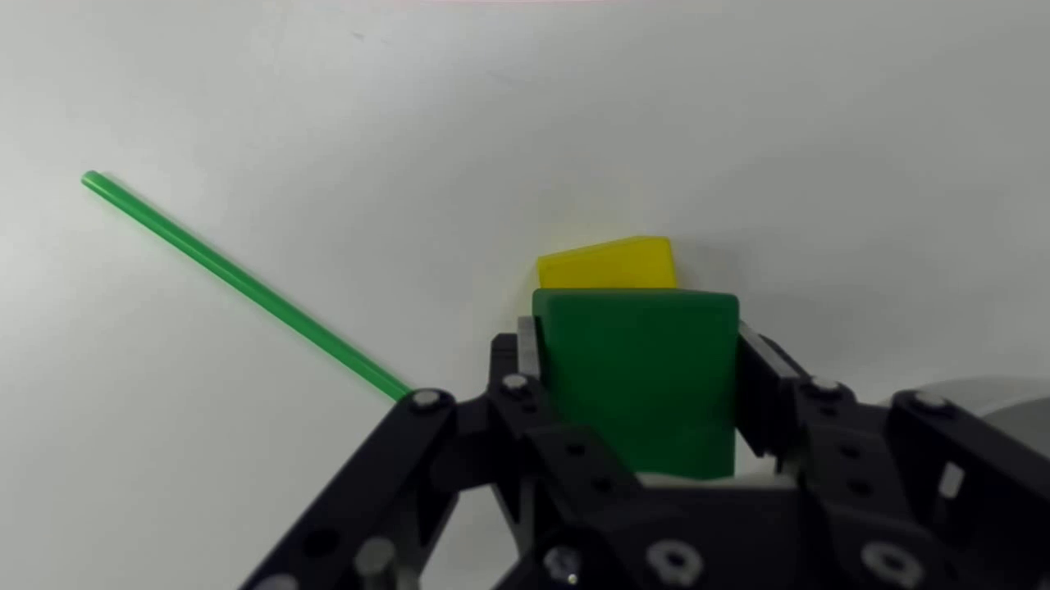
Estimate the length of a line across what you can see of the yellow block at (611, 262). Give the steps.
True size ≈ 5.1 cm
Endpoints: (537, 262), (673, 262)
Size in pixels = 673 − 537 = 136 px
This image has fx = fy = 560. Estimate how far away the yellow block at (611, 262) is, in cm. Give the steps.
Depth = focal length × true size / size in pixels = 560 × 5.1 / 136 = 21.0 cm
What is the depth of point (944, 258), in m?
0.253
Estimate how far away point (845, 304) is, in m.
0.256
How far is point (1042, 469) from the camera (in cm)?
10.0
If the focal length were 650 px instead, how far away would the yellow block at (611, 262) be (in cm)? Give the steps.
Depth = focal length × true size / size in pixels = 650 × 5.1 / 136 = 24.4 cm
